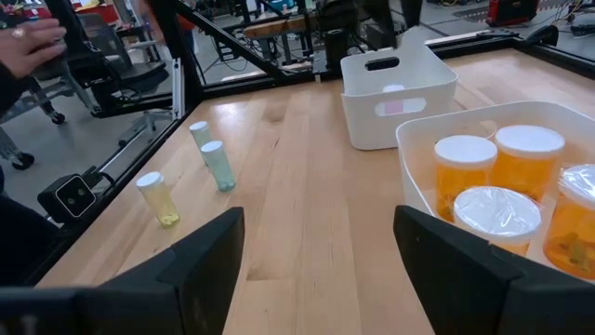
[request] What's the camera's distance to pixel (372, 128)?
[A] 25.9 centimetres
[B] 38.7 centimetres
[reply] B
[request] What's the camera's distance to pixel (39, 167)?
[A] 2446.8 centimetres
[B] 567.2 centimetres
[C] 273.1 centimetres
[D] 1178.0 centimetres
[reply] C
[request] What depth does the camera see pixel (174, 271) at?
[A] 10.9 centimetres
[B] 6.3 centimetres
[reply] B
